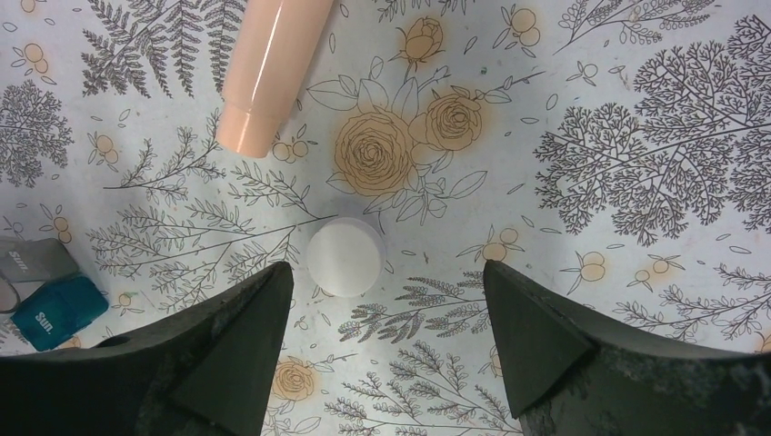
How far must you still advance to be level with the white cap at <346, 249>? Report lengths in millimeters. About 33 millimeters.
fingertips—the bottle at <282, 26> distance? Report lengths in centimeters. About 10.8 centimeters.
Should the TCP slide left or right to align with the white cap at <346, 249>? Left.
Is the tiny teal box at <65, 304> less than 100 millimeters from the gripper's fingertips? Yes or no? No.
